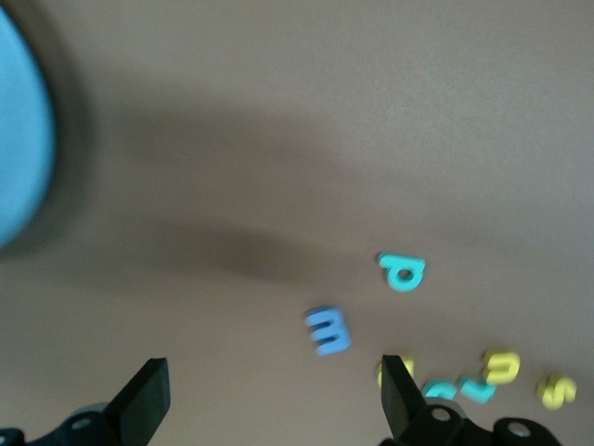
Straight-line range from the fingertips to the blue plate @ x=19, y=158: 20.6 centimetres.
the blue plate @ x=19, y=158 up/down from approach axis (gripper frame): Up by 10.0 centimetres.
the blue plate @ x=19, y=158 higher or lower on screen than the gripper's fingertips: Higher.
